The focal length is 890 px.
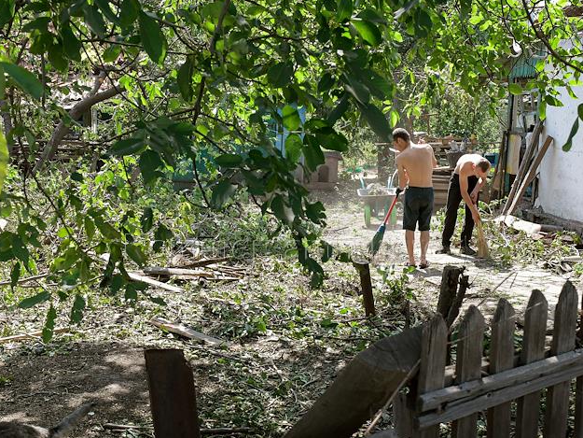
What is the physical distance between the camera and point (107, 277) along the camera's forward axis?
4627 mm

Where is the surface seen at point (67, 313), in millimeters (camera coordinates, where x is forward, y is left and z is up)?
(9643, 2441, -1028)

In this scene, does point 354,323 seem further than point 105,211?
Yes

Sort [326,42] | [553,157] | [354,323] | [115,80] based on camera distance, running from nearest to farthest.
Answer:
[326,42], [115,80], [354,323], [553,157]

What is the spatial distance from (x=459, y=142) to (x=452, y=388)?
19.1 metres

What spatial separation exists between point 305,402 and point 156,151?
4020 millimetres

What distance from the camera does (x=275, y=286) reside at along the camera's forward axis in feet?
36.0

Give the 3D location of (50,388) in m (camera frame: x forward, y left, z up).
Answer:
(7.13, 1.95, -1.37)

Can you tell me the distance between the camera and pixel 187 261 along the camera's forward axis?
1241 centimetres

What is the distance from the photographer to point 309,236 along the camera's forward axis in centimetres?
445

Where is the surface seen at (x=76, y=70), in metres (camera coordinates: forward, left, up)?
(7.88, 1.90, 1.31)

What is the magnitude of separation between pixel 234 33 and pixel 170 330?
17.1 feet

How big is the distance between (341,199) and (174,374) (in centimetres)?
1805

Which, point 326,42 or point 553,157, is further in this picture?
point 553,157

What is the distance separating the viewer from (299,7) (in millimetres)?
5198

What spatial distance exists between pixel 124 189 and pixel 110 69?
1108 mm

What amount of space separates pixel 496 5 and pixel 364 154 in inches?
718

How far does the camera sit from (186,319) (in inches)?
372

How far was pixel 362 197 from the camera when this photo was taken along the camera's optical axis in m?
18.9

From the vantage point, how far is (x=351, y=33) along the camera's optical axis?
4373 mm

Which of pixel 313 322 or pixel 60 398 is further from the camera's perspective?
pixel 313 322

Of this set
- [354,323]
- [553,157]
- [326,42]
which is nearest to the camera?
[326,42]

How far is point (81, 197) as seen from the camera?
30.2ft
